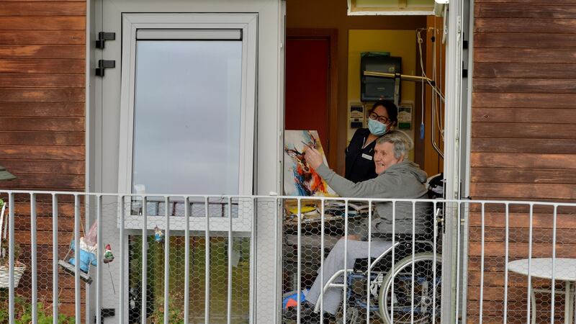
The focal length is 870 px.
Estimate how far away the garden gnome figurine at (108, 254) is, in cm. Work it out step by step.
Opposite edges: (108, 243), (106, 263)
Real size ≈ 11.1 cm
Size in pixels = sqrt((108 - 106)^2 + (263 - 243)^2) = 20 px
Distance from the camera = focal length * real size / size in pixels = 870 * 11.1 / 20 = 482.9 cm
